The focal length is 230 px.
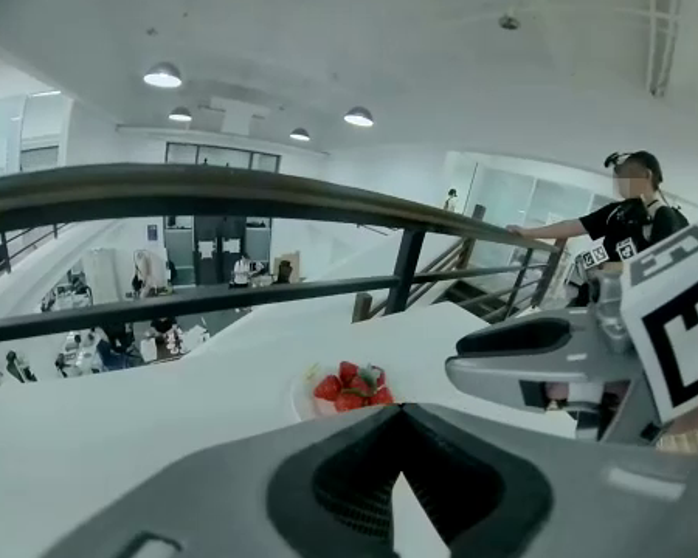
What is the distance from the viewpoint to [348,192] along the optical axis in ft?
1.58

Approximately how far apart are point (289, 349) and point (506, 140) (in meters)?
4.17

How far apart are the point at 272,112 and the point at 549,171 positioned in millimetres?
6747

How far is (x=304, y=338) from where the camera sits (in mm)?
415

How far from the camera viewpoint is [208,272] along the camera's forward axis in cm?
734.3

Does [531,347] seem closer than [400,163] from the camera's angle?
Yes

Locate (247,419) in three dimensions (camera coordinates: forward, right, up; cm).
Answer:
(25.2, -12.8, -16.3)

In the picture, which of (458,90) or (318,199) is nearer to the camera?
(318,199)

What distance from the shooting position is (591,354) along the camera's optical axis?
81mm

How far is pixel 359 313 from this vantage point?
272.5cm

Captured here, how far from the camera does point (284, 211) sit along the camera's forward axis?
43.4cm

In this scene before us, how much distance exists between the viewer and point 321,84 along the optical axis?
437.0 centimetres

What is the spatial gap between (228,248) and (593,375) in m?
8.51

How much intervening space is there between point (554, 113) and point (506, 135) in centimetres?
81.0

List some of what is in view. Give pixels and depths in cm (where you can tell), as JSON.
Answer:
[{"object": "person", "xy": [628, 216]}, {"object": "plate", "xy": [307, 394], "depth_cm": 29.0}, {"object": "strawberries", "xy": [355, 385], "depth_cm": 28.1}]

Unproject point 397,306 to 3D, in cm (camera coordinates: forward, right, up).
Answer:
(73.2, 15.4, -8.7)

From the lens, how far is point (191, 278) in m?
6.99
